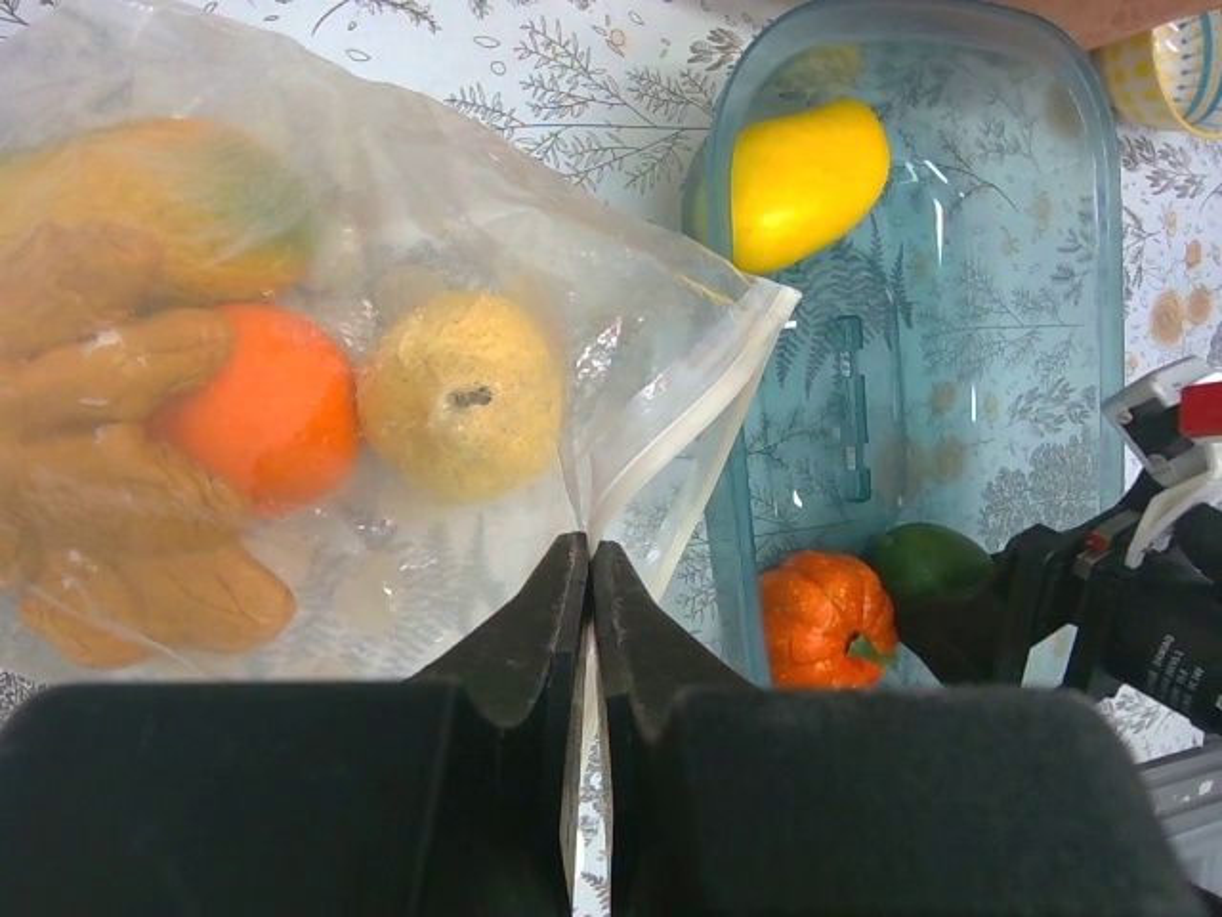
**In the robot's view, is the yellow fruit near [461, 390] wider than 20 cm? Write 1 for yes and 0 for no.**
0

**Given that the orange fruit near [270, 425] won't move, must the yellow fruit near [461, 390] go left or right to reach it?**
Left.

